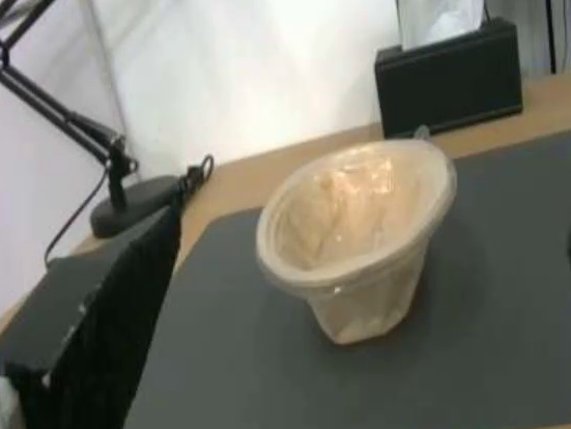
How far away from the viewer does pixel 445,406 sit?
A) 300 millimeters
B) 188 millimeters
A)
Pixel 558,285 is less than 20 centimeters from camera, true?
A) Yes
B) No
B)
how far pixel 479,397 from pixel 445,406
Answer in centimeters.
2.1 centimeters.
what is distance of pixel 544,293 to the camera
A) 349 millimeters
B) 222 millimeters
A)
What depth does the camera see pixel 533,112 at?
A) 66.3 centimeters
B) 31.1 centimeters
A)
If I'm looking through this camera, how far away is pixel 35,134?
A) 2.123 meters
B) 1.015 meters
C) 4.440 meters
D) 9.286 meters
B)
